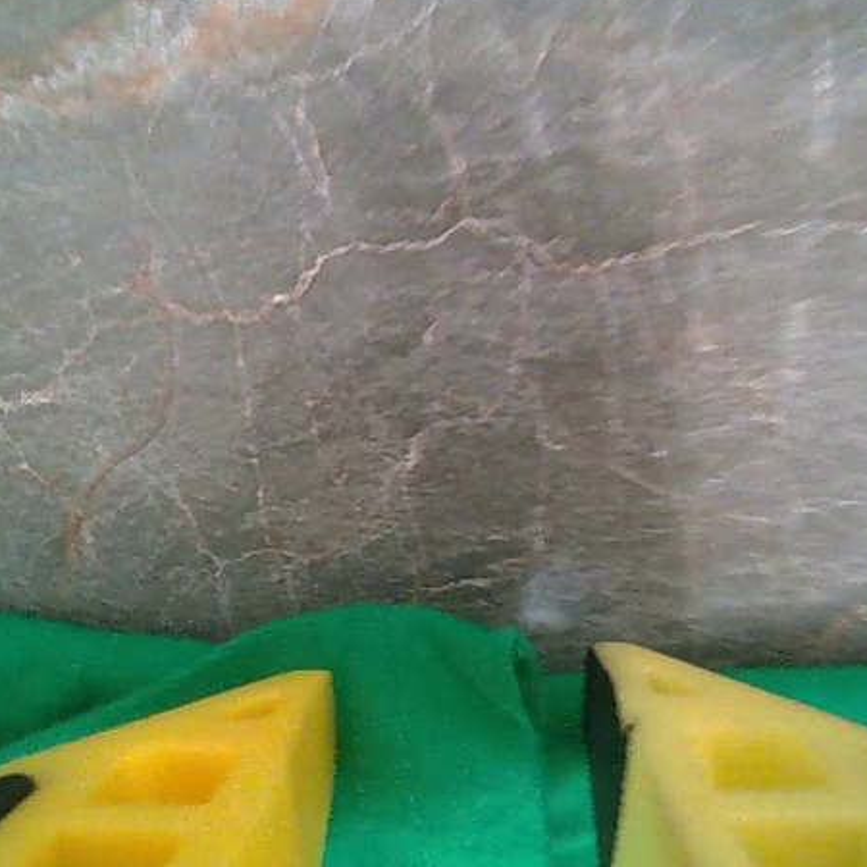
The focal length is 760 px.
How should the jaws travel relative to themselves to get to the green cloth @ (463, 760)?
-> Right 0.1cm / down 0.2cm / back 0.9cm
